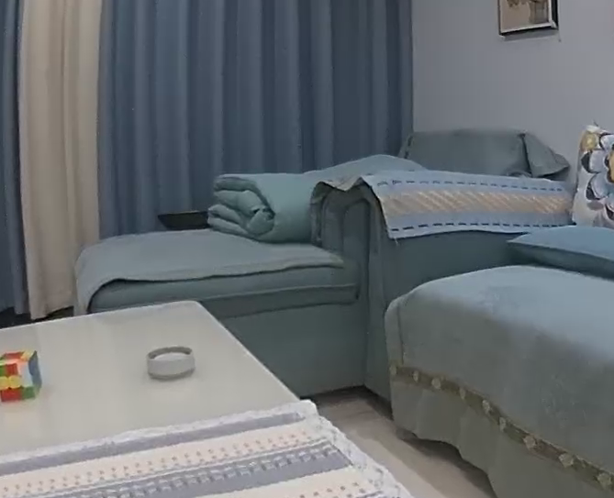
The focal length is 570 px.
Operator: How far away from the viewer does the spot at (462, 129) sit?
(A) 2.29 m
(B) 1.02 m
(C) 0.68 m
(D) 1.53 m
Robot: A
Operator: Is the gap between the camera and the spot at (36, 378) smaller than 2 m?
(A) Yes
(B) No
Robot: A
Operator: Looking at this photo, what's the depth of the spot at (385, 143)?
(A) 1.37 m
(B) 2.73 m
Robot: B
Operator: From the camera's point of view, is the spot at (379, 344) or the spot at (22, 182) farther away?
(A) the spot at (22, 182)
(B) the spot at (379, 344)
Robot: A
